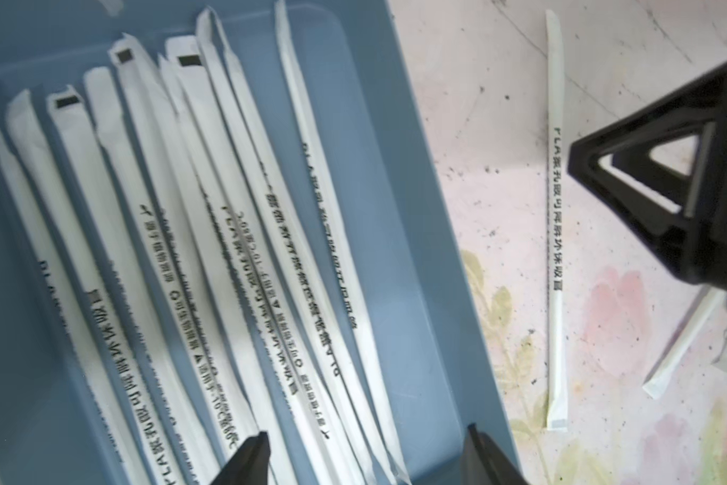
Prompt: In which lateral direction, left or right, does the shallow blue-grey plastic storage box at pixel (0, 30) sit relative to the gripper?
Response: left

Prompt: Say the depth of the shallow blue-grey plastic storage box. In mm, please. Leave out the unit.
Response: 134

